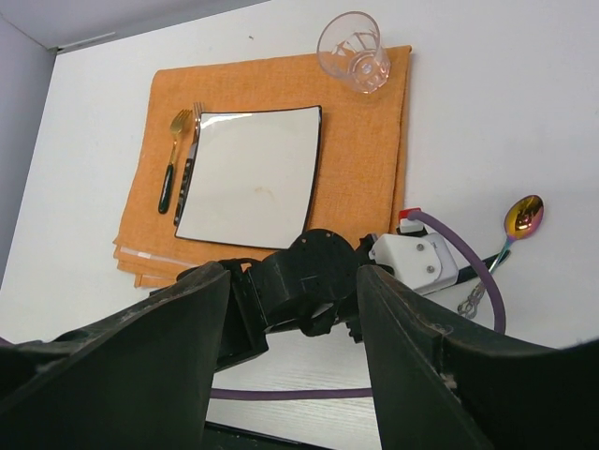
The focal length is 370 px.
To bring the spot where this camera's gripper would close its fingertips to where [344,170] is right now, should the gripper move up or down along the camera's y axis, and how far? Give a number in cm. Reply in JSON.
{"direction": "up", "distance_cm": 9.1}

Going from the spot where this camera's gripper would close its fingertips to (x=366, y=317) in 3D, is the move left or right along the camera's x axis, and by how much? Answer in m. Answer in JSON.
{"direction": "right", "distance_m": 0.027}

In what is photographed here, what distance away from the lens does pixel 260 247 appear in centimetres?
52.9

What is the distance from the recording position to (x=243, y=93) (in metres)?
0.610

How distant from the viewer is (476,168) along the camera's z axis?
18.06 inches

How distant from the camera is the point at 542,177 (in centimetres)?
42.9

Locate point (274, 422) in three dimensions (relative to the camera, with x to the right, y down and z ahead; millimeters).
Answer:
(-29, 262, 478)

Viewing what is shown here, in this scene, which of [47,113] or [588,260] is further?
[47,113]

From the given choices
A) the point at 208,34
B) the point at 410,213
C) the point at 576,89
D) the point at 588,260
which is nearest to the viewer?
the point at 410,213

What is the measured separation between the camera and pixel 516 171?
441mm

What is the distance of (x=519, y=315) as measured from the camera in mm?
406

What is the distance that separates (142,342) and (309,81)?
0.557 meters

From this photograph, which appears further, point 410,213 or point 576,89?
point 576,89

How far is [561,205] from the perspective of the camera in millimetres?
416

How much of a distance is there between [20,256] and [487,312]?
2.777 ft

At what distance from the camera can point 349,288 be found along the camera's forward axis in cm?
26.4

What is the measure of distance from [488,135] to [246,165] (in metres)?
0.341

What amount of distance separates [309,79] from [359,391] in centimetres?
44.9

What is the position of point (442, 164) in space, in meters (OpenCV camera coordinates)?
(0.189, -0.075, 0.476)

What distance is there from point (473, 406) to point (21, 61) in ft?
3.546

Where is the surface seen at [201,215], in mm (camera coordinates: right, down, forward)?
(-150, -11, 579)

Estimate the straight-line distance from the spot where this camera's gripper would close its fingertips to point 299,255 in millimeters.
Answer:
114

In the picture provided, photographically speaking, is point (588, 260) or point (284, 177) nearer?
point (588, 260)

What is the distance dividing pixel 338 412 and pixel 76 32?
936 mm

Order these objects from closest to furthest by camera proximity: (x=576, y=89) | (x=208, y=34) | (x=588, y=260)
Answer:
(x=588, y=260) → (x=576, y=89) → (x=208, y=34)

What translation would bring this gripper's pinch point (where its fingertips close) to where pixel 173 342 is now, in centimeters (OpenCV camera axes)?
(-2.7, 1.0, -6.3)

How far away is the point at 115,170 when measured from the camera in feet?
2.277
